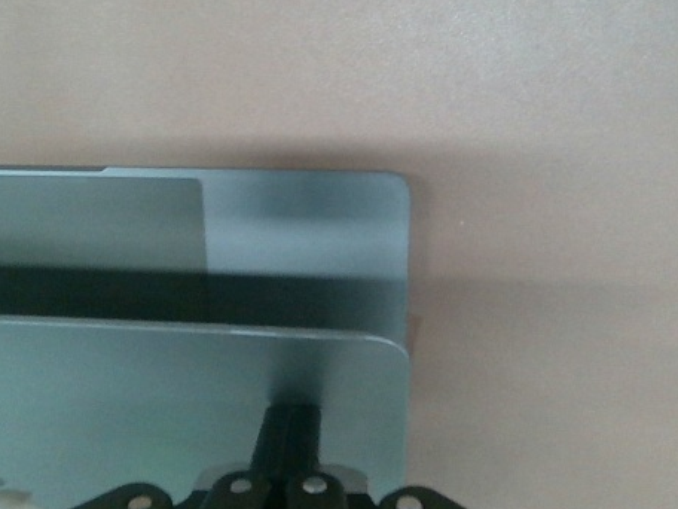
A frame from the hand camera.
Estimate the distance from the camera to the lid at column 124, row 413. I need it in m. Just the number.
Answer: 0.17
Camera-to-surface at column 445, row 411 range (m)? Just the number.
Answer: 0.26
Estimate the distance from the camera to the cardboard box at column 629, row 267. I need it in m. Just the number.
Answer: Not found.
